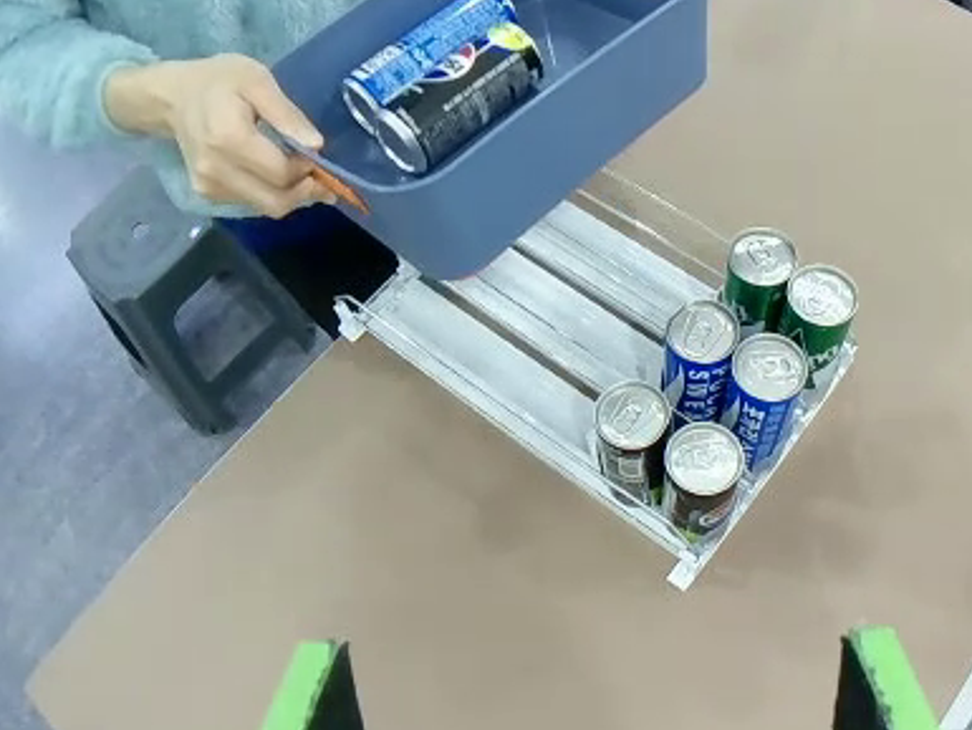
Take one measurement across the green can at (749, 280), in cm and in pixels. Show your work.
Actual size ≈ 4.3 cm
Endpoints: (728, 276), (787, 287)
Size in pixels = √((787 - 728)² + (287 - 276)²) = 60 px
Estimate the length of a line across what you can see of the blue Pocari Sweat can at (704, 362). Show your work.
Actual size ≈ 4.7 cm
Endpoints: (665, 354), (732, 368)
Size in pixels = √((732 - 665)² + (368 - 354)²) = 68 px
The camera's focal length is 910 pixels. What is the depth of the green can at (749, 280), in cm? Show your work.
Depth = focal length · actual size / size in pixels = 910 · 4.3 / 60 = 65.2 cm
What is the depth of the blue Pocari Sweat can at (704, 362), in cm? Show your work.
Depth = focal length · actual size / size in pixels = 910 · 4.7 / 68 = 62.9 cm
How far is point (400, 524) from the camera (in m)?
0.71
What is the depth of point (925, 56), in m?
0.93
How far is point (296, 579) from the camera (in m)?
0.69
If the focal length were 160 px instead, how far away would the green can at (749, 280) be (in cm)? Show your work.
Depth = focal length · actual size / size in pixels = 160 · 4.3 / 60 = 11.5 cm
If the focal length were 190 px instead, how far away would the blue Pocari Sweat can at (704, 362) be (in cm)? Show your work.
Depth = focal length · actual size / size in pixels = 190 · 4.7 / 68 = 13.1 cm
